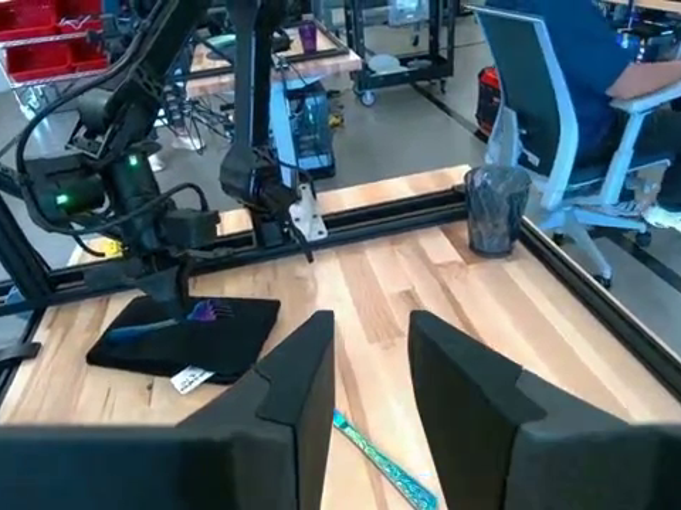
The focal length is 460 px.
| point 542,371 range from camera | 19.8 in |
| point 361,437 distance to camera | 18.0 in |
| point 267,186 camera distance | 25.8 in |
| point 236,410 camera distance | 2.4 in |
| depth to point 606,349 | 20.4 in |
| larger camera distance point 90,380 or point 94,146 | point 90,380 |
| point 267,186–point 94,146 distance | 9.4 in |
